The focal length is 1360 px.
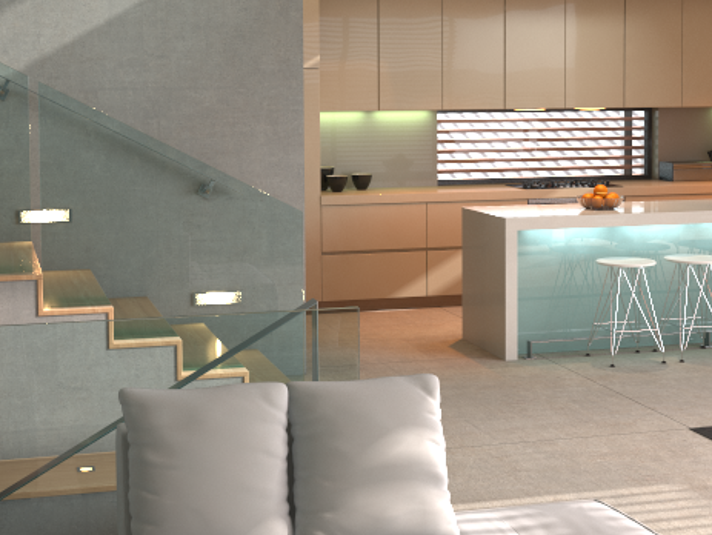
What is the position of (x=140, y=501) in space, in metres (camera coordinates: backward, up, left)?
(-3.82, -0.64, 0.59)

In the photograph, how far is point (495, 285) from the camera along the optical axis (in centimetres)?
869

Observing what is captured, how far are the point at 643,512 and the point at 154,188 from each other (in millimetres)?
2711

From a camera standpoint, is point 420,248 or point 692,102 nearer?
point 420,248

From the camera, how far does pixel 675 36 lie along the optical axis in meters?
11.1

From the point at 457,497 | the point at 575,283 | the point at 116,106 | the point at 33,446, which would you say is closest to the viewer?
the point at 33,446

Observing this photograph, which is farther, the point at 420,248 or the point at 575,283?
the point at 420,248

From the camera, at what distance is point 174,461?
12.6 feet

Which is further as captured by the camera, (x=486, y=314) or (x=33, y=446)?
(x=486, y=314)

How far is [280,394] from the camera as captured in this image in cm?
399

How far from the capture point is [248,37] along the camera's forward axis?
7.90 m

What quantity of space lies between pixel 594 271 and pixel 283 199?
7.13 ft

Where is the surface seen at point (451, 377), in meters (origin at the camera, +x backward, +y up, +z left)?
(-8.13, -0.65, -0.57)

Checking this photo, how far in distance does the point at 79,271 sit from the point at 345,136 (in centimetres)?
467

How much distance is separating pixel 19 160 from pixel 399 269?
15.0 ft

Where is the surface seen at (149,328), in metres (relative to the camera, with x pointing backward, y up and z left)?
(-4.48, -0.20, 0.67)

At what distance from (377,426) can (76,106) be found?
3030 millimetres

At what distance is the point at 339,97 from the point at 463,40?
3.64ft

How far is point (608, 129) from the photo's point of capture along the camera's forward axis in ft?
38.2

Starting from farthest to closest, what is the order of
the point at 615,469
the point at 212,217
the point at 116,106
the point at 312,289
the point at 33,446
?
the point at 312,289 → the point at 116,106 → the point at 212,217 → the point at 615,469 → the point at 33,446

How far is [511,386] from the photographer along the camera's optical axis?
25.8ft

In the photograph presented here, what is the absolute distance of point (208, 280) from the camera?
6.68 m

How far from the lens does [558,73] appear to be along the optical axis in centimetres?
1087
